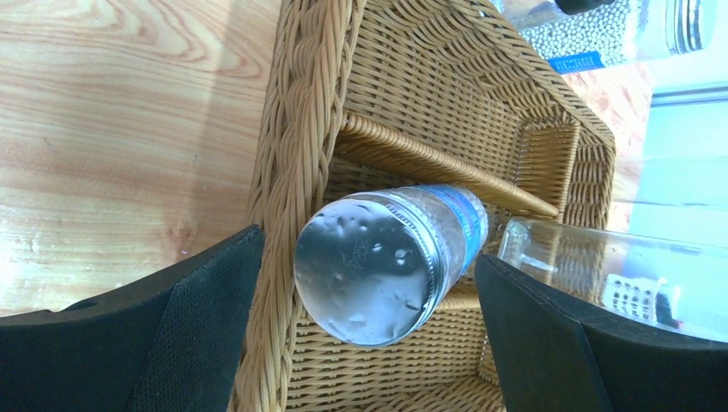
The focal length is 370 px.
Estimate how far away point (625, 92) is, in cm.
60.5
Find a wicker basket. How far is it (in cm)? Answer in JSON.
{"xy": [418, 98], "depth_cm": 27.3}
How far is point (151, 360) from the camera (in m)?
0.072
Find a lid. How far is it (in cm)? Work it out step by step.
Location: (365, 262)
Opposite edges: (321, 209), (412, 329)
Size in pixels = sqrt((412 - 321)**2 + (329 - 209)**2) = 151 px
True size ~ 5.5 cm
Distance from the camera = focal length * true size / size in pixels = 370 * 5.5 / 151 = 13.5 cm
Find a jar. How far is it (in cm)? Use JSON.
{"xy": [633, 30], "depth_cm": 25.4}
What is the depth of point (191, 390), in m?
0.088
